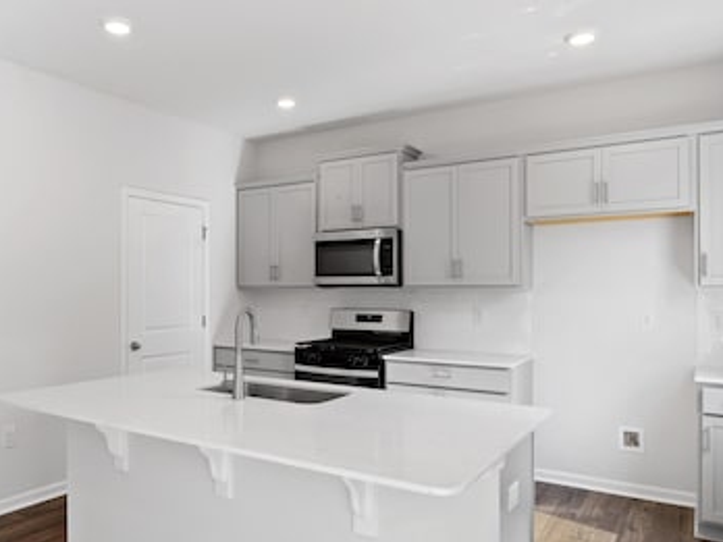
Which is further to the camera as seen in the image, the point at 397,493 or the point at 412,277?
the point at 412,277

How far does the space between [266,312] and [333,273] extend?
1066 millimetres

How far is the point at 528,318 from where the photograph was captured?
4430mm

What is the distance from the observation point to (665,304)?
4.05m

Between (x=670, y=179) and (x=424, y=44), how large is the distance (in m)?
1.58

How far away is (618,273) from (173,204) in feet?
10.4

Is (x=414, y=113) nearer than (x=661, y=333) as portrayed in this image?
No

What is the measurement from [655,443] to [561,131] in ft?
6.86

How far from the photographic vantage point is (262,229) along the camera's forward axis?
5285mm

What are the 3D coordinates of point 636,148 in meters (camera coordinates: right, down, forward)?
(1.58, -0.71, 3.83)

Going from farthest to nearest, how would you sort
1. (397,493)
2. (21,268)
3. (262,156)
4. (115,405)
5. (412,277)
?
(262,156)
(412,277)
(21,268)
(115,405)
(397,493)

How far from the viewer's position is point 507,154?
4200 millimetres

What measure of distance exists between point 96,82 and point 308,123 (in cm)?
172

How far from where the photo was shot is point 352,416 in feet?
7.35

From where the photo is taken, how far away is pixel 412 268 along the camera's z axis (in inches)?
179

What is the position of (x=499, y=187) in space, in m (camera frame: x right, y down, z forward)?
(0.89, -0.54, 4.23)

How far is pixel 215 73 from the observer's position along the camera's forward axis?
390cm

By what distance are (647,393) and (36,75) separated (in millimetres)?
4284

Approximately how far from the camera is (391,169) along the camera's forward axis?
462 cm

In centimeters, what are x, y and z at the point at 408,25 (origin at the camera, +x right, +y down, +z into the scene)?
(23, -124, 327)

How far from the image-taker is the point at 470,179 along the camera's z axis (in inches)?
171

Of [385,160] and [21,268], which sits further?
[385,160]

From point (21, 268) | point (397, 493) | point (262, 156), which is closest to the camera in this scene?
point (397, 493)
